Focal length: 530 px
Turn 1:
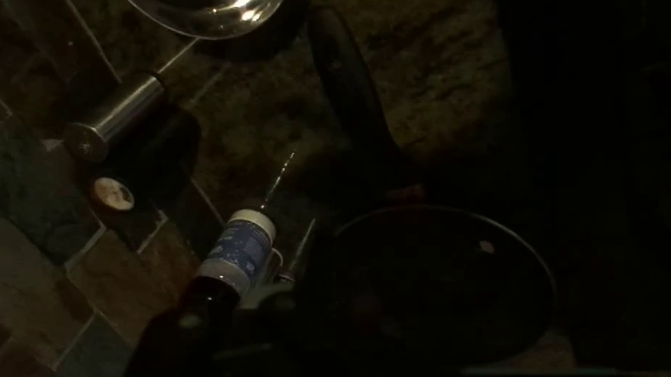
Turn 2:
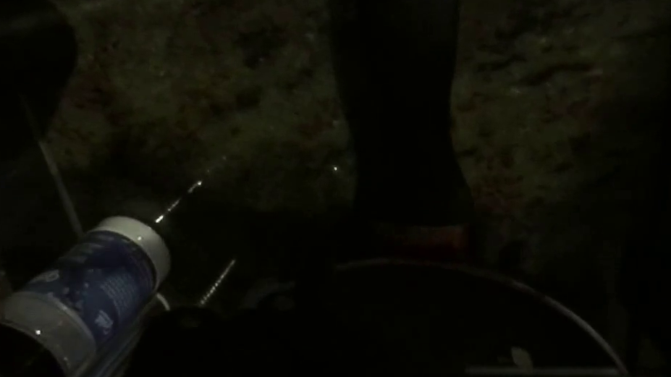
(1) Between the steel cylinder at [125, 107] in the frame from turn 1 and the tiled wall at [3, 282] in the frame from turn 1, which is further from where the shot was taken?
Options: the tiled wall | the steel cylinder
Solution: the steel cylinder
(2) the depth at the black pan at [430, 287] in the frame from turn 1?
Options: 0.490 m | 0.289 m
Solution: 0.490 m
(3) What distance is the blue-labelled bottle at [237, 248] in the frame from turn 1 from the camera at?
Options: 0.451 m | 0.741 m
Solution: 0.451 m
